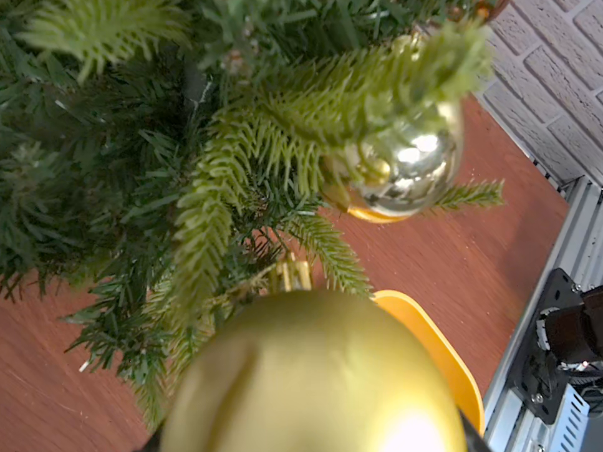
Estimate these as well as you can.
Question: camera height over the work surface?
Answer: 409 mm

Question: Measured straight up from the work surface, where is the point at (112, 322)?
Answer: 188 mm

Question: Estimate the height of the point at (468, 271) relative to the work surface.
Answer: 0 mm

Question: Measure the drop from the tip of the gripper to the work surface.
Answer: 311 mm

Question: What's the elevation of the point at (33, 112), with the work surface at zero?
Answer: 245 mm

